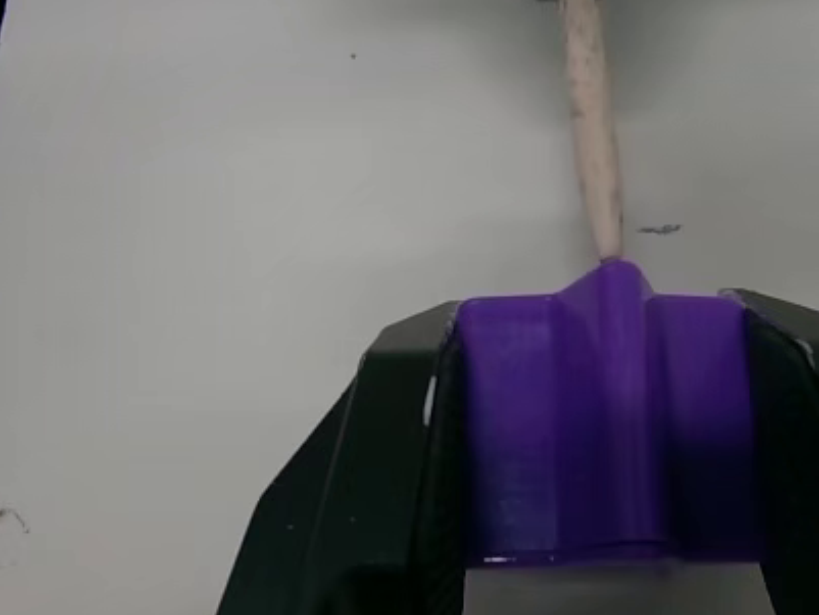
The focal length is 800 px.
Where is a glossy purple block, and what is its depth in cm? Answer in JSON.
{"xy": [609, 413], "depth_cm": 7.8}
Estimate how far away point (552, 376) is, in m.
0.084
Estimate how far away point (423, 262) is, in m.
0.115
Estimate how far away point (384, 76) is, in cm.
12.9
